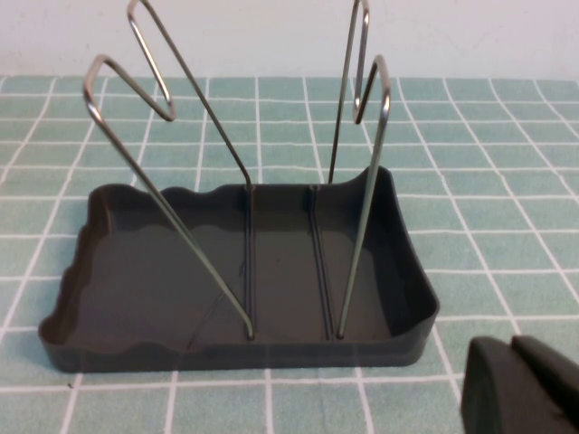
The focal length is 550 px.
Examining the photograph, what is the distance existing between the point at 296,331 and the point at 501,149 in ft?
0.94

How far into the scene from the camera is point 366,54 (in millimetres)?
576

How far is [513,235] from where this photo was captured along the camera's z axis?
1.334 feet

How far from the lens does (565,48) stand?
59.3 centimetres

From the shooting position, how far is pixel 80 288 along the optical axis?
0.34m

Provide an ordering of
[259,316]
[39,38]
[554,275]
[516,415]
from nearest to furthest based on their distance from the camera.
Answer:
[516,415] → [259,316] → [554,275] → [39,38]

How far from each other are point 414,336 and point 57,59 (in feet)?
1.43

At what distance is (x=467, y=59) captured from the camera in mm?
590

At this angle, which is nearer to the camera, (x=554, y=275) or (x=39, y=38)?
(x=554, y=275)

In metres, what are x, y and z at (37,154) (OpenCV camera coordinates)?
(-0.199, -0.060, 0.442)

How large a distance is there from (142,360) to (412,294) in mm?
161

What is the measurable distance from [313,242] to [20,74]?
35.9 centimetres

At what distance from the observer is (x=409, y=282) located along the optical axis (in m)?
0.34

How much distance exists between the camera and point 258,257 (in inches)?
14.43

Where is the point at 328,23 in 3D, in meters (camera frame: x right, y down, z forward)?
(0.041, -0.202, 0.543)

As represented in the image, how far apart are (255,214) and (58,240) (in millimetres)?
133

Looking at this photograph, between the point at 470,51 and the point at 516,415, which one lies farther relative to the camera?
the point at 470,51

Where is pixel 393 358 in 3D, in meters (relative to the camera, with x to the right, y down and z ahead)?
(0.059, 0.072, 0.306)

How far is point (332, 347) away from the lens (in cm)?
29.7

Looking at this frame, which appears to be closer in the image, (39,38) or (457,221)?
(457,221)

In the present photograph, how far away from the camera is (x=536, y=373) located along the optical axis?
3.83 inches

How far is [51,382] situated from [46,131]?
0.840ft

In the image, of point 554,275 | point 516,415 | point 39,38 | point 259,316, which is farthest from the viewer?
point 39,38
